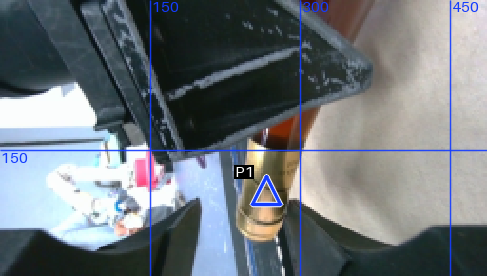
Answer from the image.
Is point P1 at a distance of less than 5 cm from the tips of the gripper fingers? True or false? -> true
